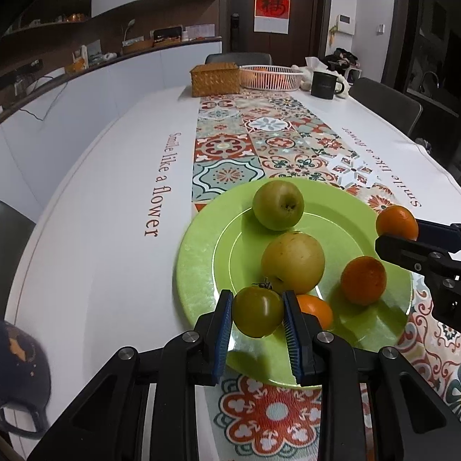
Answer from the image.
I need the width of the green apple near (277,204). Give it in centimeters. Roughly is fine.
roughly 5 centimeters
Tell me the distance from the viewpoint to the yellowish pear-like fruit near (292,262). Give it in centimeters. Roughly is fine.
roughly 15 centimeters
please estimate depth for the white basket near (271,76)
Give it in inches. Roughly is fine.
roughly 23 inches
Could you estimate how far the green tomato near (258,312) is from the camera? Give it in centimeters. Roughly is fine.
roughly 10 centimeters
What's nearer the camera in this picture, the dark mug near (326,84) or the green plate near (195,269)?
the green plate
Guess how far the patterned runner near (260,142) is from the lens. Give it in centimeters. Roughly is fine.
roughly 35 centimeters
